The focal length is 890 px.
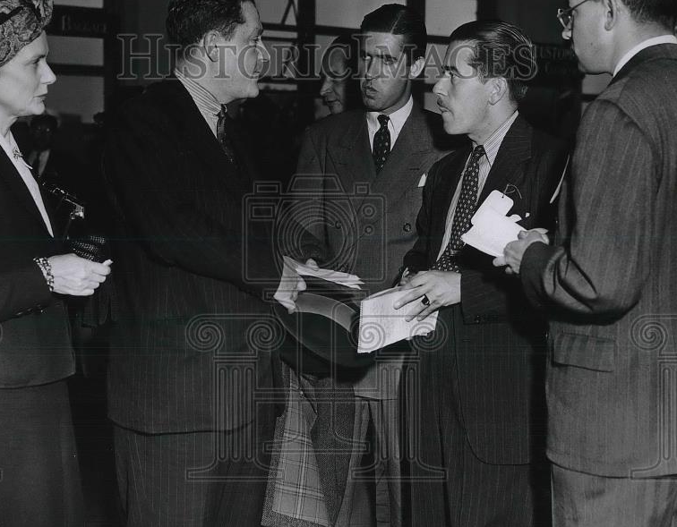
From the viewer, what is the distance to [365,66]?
10.0 feet

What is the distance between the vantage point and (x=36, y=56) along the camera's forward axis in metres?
2.58

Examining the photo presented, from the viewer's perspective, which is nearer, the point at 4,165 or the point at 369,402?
the point at 4,165

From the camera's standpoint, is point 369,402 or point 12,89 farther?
point 369,402

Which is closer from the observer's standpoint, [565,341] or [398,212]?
[565,341]

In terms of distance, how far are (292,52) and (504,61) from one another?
0.73 metres

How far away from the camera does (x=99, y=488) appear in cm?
287

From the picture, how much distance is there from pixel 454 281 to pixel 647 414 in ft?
2.25

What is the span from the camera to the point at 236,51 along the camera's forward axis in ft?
8.76

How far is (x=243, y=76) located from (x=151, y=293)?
71cm

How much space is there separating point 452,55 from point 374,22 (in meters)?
0.34

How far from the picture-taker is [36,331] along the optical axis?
2615 mm

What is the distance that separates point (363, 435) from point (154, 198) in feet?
3.61

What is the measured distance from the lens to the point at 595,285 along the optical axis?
2163 mm

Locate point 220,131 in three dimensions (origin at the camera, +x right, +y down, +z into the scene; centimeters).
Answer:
(-36, -40, 271)

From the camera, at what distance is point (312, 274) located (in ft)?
9.42

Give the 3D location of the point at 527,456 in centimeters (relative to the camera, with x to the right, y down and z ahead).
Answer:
(58, 59, 278)

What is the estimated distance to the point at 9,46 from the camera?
8.28 feet

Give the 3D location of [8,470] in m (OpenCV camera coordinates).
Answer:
(-0.99, 0.62, 2.67)

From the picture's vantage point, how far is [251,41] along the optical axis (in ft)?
8.83

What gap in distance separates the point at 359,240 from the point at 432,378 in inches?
20.9
